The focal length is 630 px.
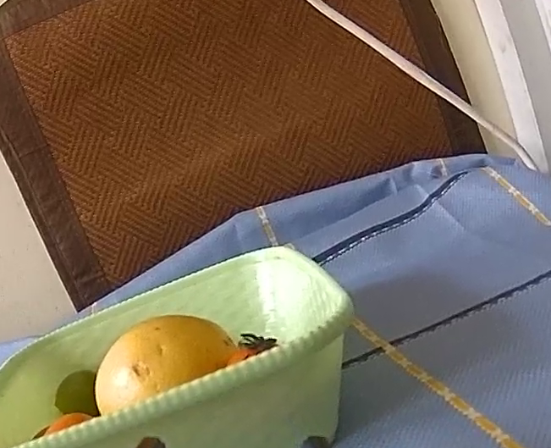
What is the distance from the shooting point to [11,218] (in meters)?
0.499

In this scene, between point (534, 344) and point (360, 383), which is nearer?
point (534, 344)

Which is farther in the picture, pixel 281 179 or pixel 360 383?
pixel 281 179

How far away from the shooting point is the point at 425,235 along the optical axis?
0.425 m

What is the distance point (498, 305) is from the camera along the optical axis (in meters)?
0.294

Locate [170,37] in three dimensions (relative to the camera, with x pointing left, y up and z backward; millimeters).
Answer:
(80, 147, -476)

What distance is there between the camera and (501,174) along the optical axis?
1.411ft

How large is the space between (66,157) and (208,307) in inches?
8.09

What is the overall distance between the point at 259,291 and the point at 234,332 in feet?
0.090

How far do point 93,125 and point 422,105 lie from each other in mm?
272

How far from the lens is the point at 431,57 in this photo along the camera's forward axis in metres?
0.523

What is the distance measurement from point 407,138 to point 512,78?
11.7 centimetres

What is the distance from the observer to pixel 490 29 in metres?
0.529

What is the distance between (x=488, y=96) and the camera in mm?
547

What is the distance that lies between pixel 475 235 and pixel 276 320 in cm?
15.2

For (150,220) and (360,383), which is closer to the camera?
(360,383)

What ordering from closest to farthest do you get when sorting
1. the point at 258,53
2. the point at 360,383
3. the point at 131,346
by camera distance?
1. the point at 131,346
2. the point at 360,383
3. the point at 258,53

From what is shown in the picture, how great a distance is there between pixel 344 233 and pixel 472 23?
9.77 inches

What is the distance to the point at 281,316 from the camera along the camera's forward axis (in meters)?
0.336

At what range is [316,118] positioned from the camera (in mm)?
509

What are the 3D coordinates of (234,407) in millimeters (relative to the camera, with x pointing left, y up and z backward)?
(13, -60, -200)

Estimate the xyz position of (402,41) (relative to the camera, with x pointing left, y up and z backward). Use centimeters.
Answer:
(-10.8, 15.6, -51.6)

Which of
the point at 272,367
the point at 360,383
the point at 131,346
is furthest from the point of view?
the point at 360,383
